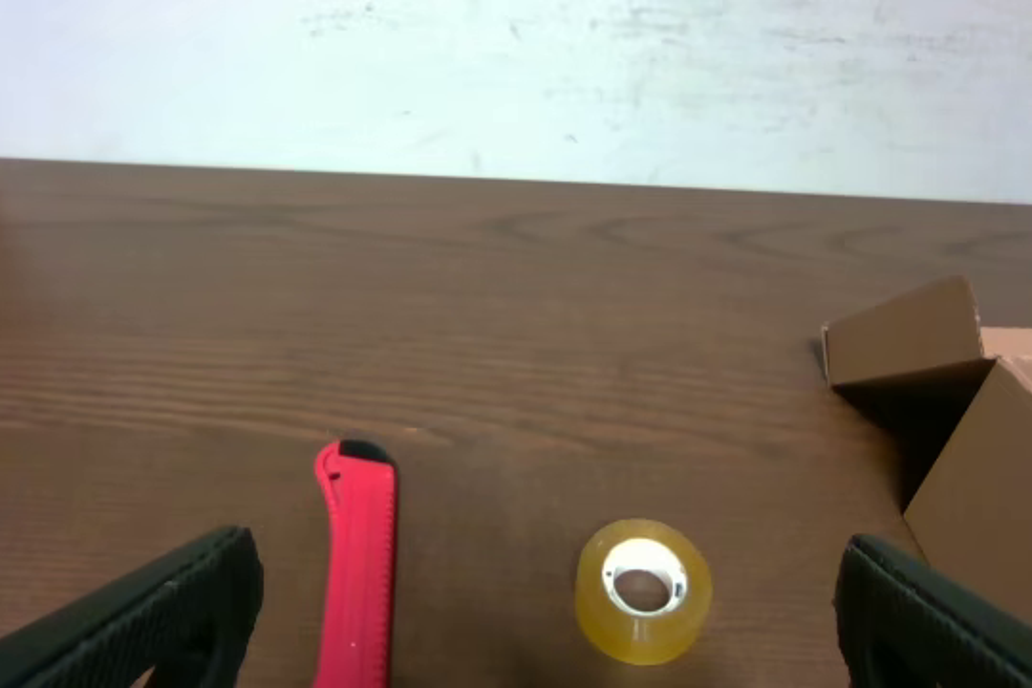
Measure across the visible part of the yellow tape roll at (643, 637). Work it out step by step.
Actual size ≈ 5.4 cm
Edge pixels: (576, 592), (711, 592)
Apparent size = 711 − 576 = 135 px
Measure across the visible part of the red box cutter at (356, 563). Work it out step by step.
Actual size ≈ 2.5 cm
Edge pixels: (328, 563), (391, 564)
Apparent size = √((391 − 328)² + (564 − 563)²) = 63 px
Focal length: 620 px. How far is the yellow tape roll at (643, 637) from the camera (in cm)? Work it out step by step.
Depth = focal length × actual size ÷ apparent size = 620 × 5.4 ÷ 135 = 24.8 cm
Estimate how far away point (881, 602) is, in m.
0.082
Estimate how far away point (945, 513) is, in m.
0.268
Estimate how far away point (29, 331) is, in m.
0.385
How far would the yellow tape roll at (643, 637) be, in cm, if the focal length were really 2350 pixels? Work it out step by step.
Depth = focal length × actual size ÷ apparent size = 2350 × 5.4 ÷ 135 = 94.0 cm
